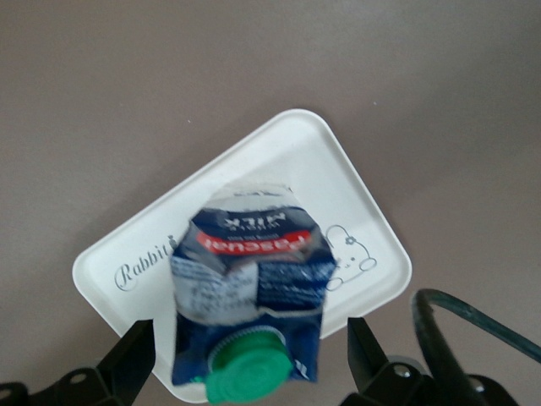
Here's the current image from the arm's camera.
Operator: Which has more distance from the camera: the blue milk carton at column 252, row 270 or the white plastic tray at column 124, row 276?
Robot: The white plastic tray.
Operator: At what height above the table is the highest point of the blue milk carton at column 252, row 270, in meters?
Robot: 0.20 metres.
